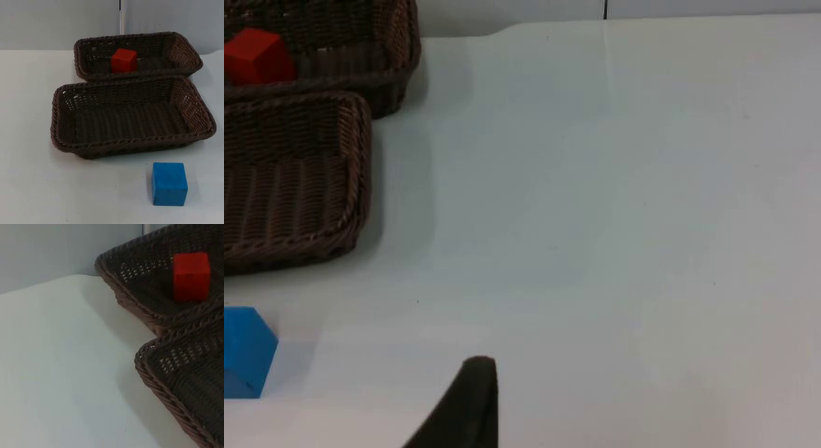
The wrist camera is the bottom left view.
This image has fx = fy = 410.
Question: What's the actual width across the red cube seen at (192, 275)?
Answer: 0.051 m

